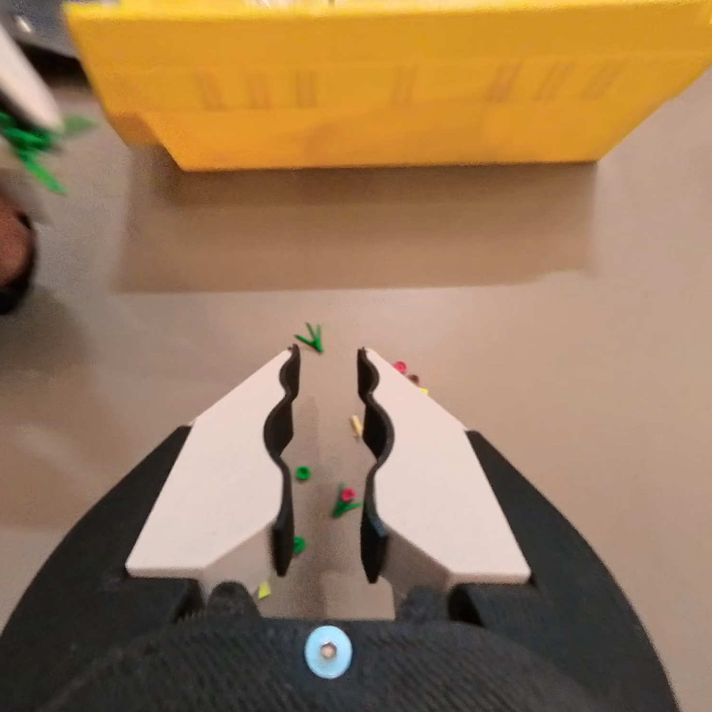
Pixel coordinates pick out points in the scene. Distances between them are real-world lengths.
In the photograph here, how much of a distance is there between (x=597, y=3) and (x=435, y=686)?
0.722 ft

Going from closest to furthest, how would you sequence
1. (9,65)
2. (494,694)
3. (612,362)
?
1. (494,694)
2. (9,65)
3. (612,362)

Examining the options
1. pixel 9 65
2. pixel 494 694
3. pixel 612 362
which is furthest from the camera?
pixel 612 362

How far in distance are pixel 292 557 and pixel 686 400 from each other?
0.775ft

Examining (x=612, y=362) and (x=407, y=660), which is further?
(x=612, y=362)

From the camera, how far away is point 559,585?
61 millimetres

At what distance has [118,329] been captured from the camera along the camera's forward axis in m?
0.223

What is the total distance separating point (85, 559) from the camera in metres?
0.059

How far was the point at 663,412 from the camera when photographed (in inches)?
8.93

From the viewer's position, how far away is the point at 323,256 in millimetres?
240

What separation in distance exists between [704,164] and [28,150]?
1.135ft

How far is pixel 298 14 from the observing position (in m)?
0.156

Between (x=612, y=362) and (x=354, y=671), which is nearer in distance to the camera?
(x=354, y=671)

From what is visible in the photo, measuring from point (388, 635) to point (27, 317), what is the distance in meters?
0.274

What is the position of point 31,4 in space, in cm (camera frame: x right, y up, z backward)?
(-20.9, 22.2, -24.9)

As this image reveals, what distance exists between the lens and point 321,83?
191 millimetres

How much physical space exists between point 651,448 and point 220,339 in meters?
0.251

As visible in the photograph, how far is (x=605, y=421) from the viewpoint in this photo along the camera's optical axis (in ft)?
0.736

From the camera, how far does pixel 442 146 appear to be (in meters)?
0.241

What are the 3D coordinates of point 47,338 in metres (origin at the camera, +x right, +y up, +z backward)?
(-0.186, 0.010, -0.219)

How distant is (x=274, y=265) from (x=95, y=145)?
0.479 ft

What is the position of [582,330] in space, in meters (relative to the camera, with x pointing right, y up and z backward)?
(0.130, 0.013, -0.236)
